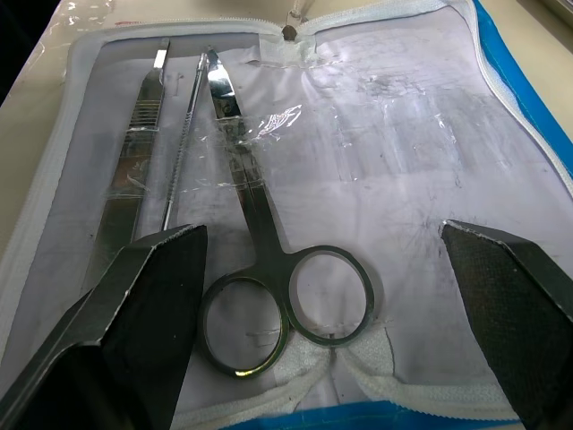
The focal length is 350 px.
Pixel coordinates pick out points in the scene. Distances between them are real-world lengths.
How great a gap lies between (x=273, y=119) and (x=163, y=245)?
75mm

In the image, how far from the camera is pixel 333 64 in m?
0.151

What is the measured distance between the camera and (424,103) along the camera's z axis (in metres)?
0.135

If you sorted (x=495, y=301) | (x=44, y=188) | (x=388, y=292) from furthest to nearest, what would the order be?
(x=44, y=188) > (x=388, y=292) > (x=495, y=301)

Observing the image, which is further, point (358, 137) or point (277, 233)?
point (358, 137)

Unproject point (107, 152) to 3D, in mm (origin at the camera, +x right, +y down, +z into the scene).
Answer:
(-65, -21, 126)

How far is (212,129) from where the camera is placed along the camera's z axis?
130mm

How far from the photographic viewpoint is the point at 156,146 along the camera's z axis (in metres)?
0.126

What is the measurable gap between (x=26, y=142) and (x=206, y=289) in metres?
0.101

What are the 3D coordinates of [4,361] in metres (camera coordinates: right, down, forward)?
(-0.072, 0.038, 0.088)

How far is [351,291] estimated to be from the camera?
0.096 m

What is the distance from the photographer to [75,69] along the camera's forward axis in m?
0.148

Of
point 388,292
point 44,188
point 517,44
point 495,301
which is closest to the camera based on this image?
point 495,301

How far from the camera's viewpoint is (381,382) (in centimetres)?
8.3

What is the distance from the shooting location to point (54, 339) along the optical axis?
0.053 metres

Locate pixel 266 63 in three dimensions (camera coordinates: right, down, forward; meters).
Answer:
(-0.009, -0.065, 0.153)

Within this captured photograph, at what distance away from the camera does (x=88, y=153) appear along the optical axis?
126 mm

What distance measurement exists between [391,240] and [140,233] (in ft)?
0.249

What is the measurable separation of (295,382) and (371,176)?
68 mm

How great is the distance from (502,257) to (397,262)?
3.2cm

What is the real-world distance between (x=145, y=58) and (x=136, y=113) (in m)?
0.035

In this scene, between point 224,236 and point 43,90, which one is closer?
point 224,236

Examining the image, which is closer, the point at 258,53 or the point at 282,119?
the point at 282,119
